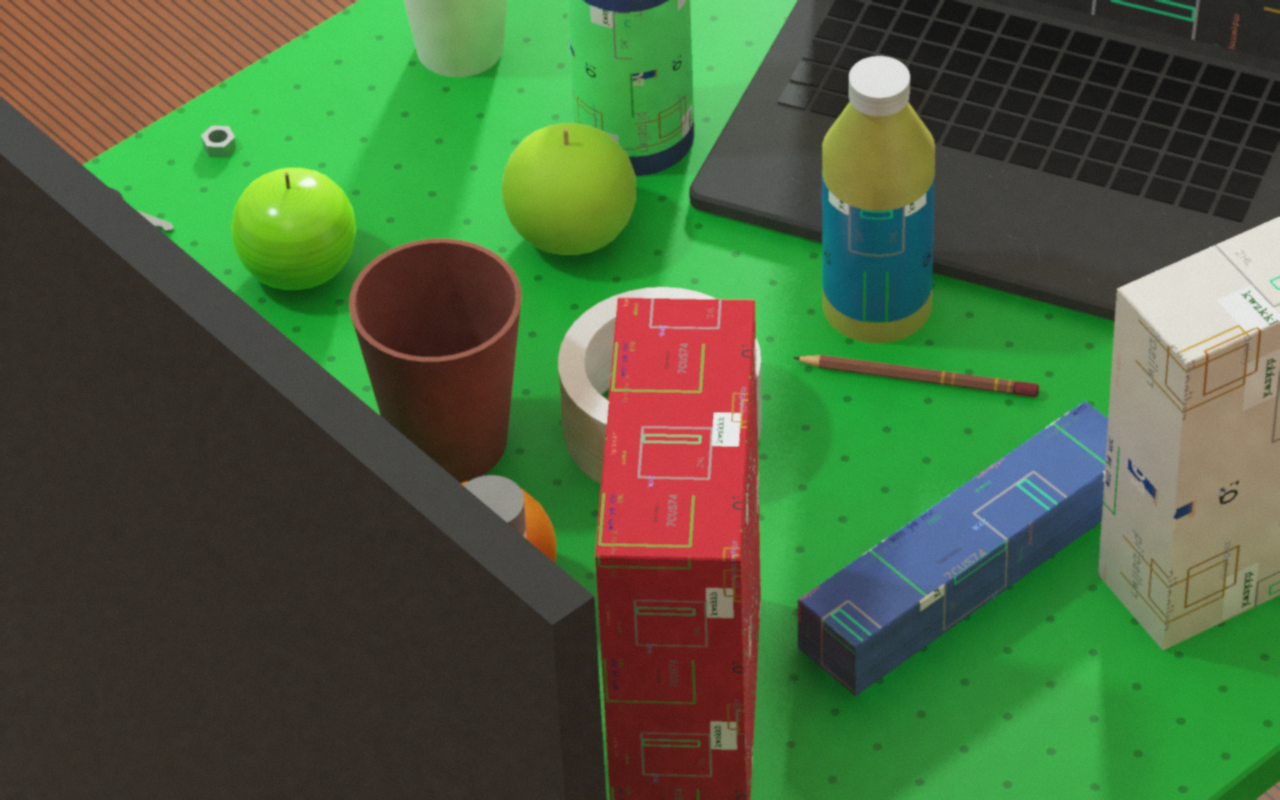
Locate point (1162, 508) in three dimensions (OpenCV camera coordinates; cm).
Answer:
(24.7, 5.1, 209.5)

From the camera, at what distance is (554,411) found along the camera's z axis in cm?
228.1

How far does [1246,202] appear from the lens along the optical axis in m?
2.35

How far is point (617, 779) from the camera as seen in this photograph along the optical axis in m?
2.04

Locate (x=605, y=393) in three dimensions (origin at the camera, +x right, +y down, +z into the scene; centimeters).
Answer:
(-1.8, -0.3, 228.9)

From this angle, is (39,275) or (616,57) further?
(616,57)

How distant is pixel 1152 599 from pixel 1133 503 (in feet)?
0.18

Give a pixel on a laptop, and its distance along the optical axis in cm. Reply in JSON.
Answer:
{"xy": [1030, 132], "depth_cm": 239.3}

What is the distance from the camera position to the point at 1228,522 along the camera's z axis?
83.23 inches

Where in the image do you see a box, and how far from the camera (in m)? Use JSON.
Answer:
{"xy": [680, 550], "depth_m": 1.932}

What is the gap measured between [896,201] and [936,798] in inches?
12.51

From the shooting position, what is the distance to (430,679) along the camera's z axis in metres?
1.70

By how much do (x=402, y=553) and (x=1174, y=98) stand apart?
34.11 inches

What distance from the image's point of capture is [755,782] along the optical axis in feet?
6.93

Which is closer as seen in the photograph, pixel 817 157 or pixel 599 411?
pixel 599 411

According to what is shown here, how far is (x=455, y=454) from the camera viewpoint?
222.8 centimetres

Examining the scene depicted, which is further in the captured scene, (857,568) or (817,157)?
(817,157)

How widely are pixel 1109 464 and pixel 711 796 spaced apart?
0.26 meters

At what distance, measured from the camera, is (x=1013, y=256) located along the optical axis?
2330 mm
